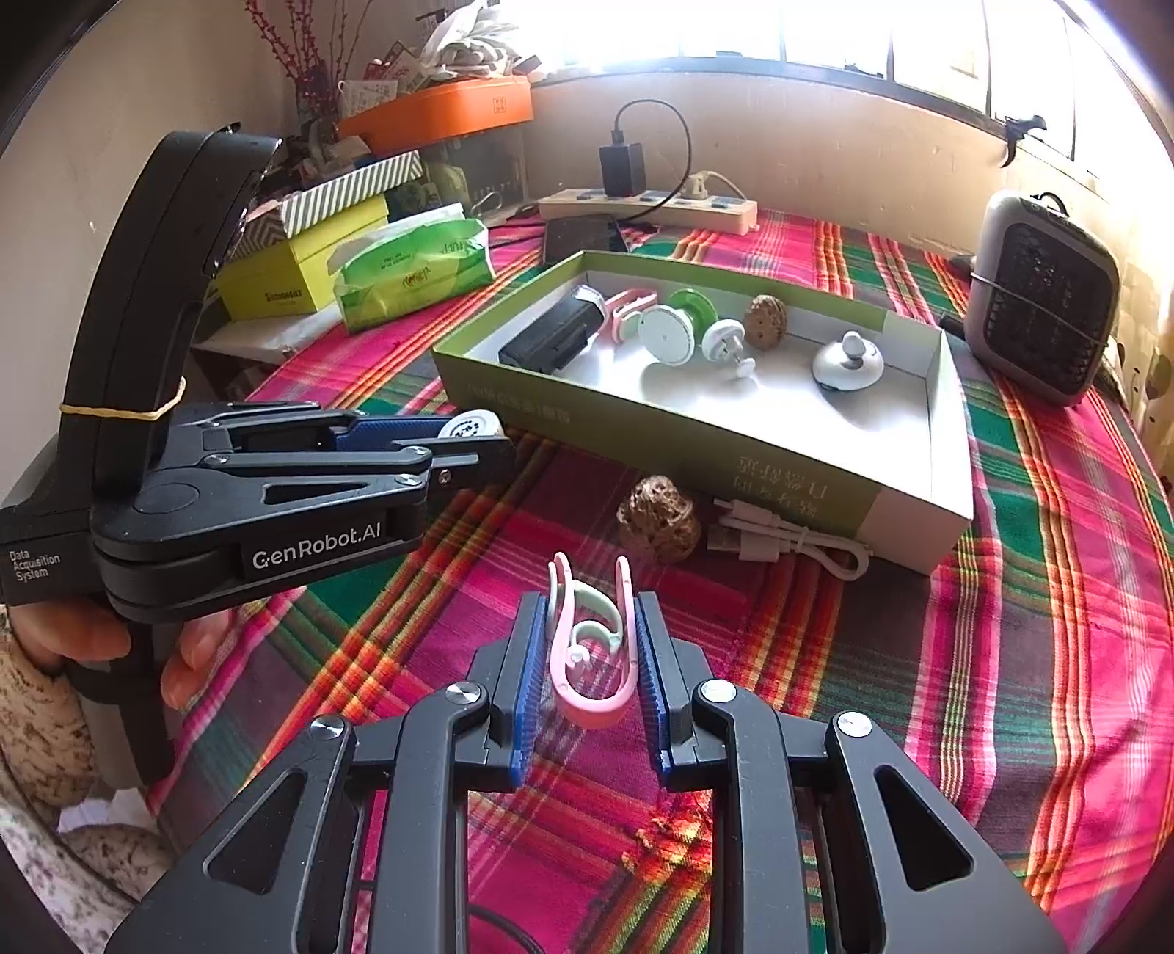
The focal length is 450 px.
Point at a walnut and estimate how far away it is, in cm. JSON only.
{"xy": [658, 521], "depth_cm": 14.0}
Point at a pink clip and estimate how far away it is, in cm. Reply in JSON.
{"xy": [588, 713], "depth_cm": 9.3}
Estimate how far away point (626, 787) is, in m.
0.109
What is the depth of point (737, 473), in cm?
15.5
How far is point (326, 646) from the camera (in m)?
0.148
